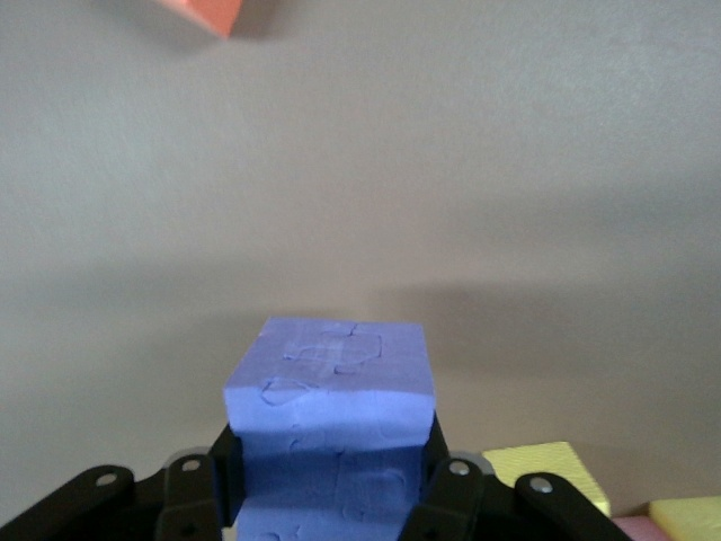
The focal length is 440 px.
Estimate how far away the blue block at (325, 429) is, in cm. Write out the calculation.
Actual size: about 5.9 cm
Opposite edges: (232, 429), (429, 429)
Size in the image = 429 - 232 = 197 px
Depth = focal length * actual size / size in the image = 440 * 5.9 / 197 = 13.2 cm
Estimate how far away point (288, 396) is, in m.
0.125
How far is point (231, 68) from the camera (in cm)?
25.7
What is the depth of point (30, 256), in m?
0.287
